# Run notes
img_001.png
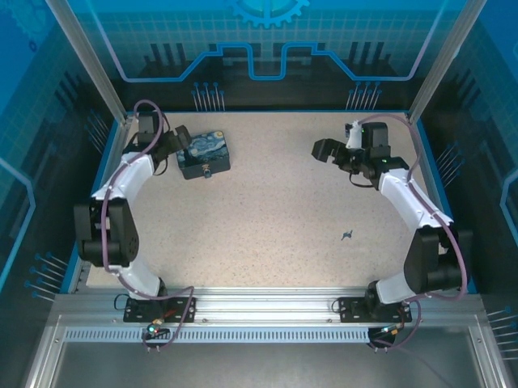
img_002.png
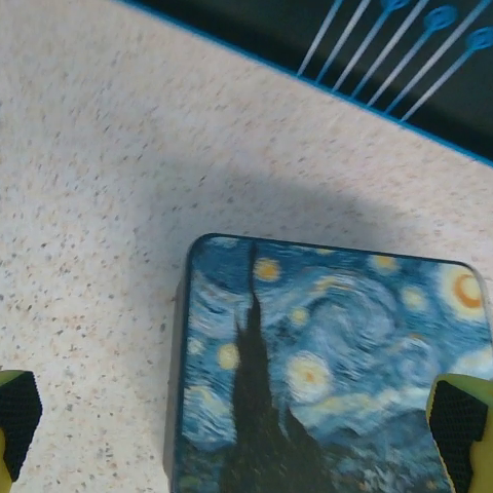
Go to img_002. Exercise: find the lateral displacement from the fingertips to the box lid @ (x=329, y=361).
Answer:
0.048 m right
